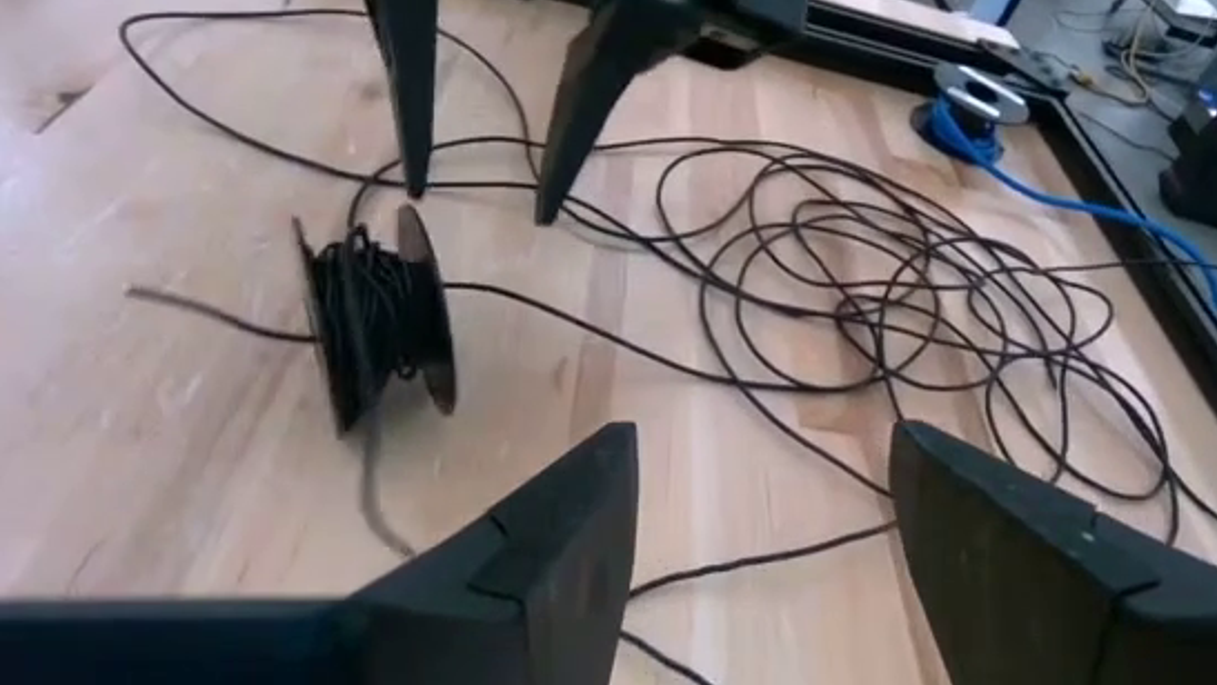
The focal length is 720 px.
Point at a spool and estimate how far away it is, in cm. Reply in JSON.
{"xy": [379, 330], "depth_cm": 20.9}
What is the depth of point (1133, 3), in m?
3.554
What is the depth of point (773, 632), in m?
0.222
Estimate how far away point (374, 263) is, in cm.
21.2
